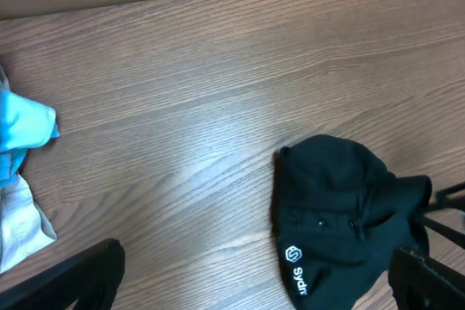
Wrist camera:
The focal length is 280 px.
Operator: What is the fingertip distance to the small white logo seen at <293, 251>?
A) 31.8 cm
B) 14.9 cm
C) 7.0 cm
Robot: A
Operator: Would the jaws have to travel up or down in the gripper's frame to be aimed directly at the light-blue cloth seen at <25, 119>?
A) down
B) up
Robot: A
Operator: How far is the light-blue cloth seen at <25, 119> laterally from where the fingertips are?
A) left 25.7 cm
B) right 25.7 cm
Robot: A
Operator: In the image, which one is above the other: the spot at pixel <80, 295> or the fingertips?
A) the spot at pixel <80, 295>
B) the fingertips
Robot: B
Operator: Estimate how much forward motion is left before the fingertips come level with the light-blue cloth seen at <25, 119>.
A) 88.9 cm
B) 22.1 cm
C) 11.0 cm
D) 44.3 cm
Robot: B
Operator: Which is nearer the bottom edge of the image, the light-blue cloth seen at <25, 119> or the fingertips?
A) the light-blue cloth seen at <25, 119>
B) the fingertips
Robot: B
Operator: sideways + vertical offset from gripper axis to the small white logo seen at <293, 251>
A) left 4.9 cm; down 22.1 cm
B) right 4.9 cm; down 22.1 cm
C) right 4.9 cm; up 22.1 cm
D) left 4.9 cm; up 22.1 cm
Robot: B
